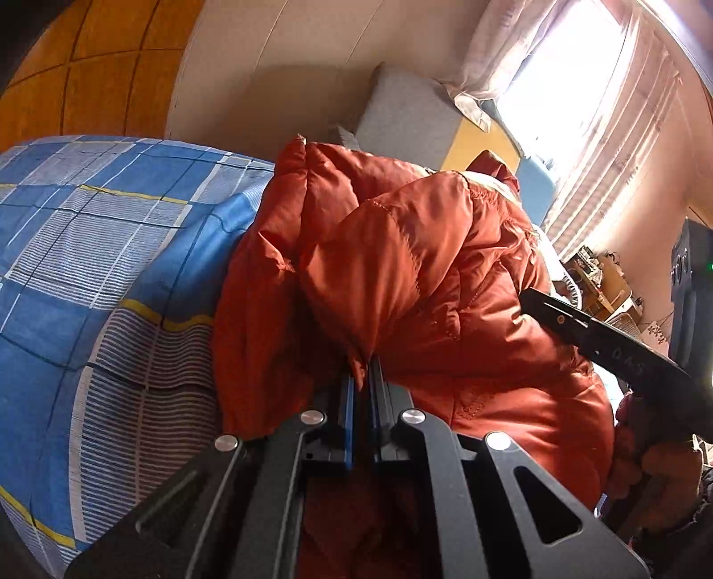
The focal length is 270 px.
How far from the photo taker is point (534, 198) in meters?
1.174

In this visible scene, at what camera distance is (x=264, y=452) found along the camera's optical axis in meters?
0.062

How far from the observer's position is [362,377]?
106 mm

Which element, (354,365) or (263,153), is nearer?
(354,365)

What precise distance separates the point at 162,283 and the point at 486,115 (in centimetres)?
133.5

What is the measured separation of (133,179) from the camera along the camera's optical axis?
23.2 cm

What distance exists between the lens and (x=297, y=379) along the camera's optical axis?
0.401 feet

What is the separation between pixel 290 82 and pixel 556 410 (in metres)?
1.454

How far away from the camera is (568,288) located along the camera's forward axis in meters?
1.073

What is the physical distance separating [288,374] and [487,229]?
0.146 m

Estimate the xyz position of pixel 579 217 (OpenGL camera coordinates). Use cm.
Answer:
(146.3, 52.4, -130.5)

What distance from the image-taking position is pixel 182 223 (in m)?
0.226

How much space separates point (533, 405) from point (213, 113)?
5.219ft

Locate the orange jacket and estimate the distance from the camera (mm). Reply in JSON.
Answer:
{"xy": [401, 276], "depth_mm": 122}

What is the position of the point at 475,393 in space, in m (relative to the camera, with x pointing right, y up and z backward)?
(0.072, -0.057, -0.148)

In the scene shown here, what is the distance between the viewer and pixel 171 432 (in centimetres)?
11.3

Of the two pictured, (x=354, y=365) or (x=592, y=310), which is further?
(x=592, y=310)

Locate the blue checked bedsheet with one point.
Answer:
(103, 250)

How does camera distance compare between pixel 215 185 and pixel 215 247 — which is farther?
pixel 215 185
